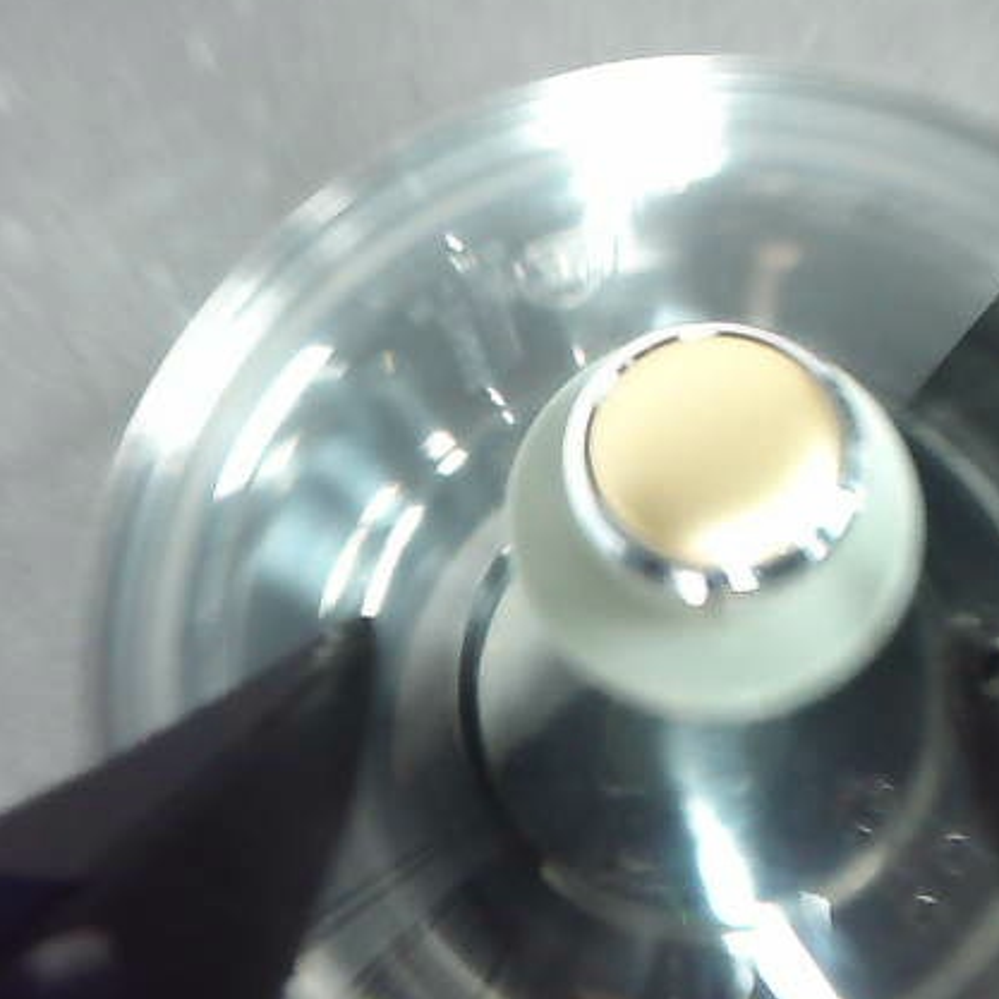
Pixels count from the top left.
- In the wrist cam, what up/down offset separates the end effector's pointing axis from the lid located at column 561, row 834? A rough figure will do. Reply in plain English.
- Around 137 millimetres down, I think.
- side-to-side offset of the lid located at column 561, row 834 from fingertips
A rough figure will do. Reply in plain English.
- 28 millimetres to the left, roughly.
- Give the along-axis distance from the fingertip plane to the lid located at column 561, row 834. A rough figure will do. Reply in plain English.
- Looks like 126 millimetres.
